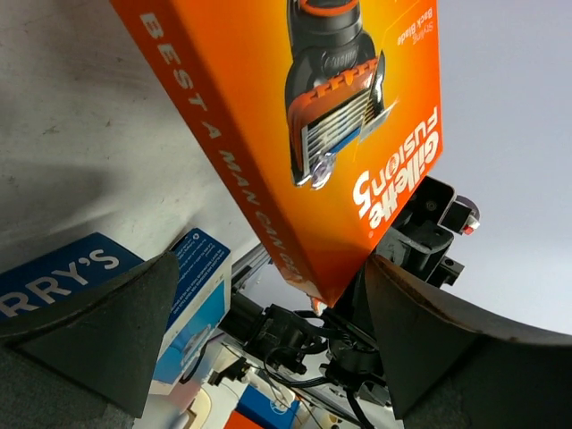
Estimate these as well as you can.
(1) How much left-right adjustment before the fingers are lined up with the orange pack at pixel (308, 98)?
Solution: 1.2 cm to the right
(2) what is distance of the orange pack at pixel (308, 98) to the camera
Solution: 9.6 cm
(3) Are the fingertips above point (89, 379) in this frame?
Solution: yes
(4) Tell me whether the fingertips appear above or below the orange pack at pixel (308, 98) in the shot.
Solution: below
